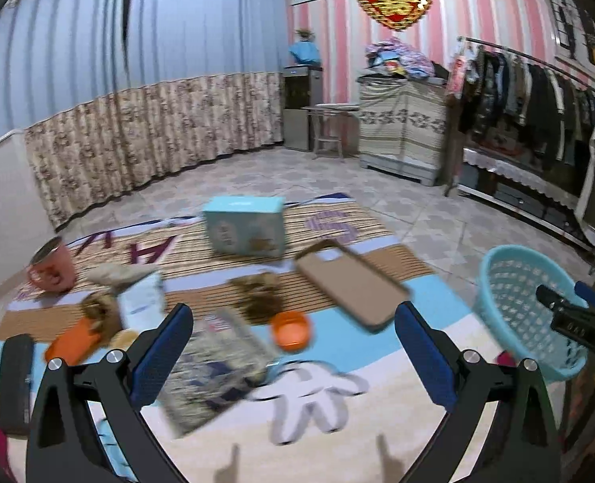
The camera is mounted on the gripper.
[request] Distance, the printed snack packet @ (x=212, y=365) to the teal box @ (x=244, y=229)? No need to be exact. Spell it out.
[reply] eighteen centimetres
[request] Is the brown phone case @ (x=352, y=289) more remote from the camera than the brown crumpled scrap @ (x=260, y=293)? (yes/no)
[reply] yes
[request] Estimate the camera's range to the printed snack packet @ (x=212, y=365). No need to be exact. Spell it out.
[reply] nineteen centimetres
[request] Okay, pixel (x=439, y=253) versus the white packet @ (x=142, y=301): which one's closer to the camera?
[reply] the white packet @ (x=142, y=301)
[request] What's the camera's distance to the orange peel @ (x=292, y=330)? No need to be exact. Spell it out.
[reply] twenty-three centimetres
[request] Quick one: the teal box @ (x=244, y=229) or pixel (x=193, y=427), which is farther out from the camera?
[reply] the teal box @ (x=244, y=229)
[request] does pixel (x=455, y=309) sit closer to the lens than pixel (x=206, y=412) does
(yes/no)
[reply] no
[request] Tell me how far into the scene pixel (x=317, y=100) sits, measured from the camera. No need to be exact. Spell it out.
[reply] two hundred forty-nine centimetres
